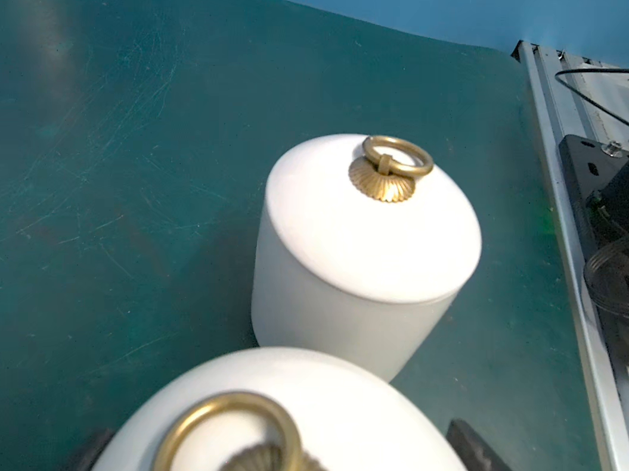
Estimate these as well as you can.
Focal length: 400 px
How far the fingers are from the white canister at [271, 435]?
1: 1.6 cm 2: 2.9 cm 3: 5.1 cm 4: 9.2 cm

2: 2.9 cm

